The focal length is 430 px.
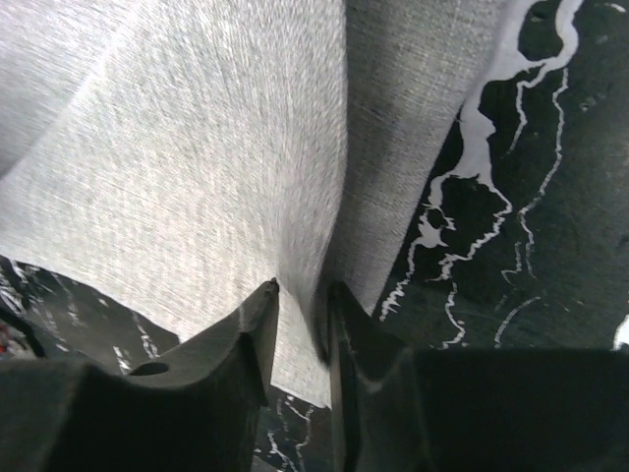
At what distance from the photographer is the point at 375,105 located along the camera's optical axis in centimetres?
11.9

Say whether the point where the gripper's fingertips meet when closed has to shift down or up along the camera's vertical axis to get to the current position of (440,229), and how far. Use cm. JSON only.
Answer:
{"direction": "up", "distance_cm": 2.1}

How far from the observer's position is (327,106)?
12.2 cm

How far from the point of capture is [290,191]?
5.78 inches

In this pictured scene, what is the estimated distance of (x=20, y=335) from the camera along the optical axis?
415mm

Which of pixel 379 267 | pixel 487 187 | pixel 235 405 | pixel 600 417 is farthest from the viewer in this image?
pixel 379 267

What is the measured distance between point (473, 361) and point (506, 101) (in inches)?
3.65

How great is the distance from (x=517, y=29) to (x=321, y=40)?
0.048 m

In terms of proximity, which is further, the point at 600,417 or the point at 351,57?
the point at 351,57

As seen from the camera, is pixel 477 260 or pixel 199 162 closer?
pixel 477 260

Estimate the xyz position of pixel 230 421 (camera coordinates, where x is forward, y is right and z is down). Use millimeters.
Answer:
(92, -18, 40)

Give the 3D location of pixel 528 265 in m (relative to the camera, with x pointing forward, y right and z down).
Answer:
(0.129, 0.066, 0.009)

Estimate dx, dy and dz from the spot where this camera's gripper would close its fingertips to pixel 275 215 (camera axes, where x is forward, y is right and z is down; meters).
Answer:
(0.008, -0.009, -0.027)

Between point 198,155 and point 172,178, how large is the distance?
0.019 metres

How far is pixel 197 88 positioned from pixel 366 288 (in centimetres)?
9.3

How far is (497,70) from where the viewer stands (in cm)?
10.4

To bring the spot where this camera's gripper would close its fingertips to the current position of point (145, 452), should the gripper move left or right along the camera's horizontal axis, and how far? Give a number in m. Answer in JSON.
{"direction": "left", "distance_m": 0.017}

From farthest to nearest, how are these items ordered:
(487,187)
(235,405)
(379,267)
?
(379,267) → (487,187) → (235,405)

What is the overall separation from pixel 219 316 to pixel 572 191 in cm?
14.9

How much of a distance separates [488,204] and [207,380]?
0.304ft

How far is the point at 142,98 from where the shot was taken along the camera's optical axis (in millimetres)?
158

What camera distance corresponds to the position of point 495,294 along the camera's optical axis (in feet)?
0.459

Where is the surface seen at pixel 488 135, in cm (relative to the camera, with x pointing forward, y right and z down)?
(11.4, 4.7, -2.7)

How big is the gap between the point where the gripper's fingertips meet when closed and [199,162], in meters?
0.063

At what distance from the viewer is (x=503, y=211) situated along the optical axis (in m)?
0.123

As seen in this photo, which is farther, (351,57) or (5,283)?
(5,283)

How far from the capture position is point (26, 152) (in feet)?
0.692
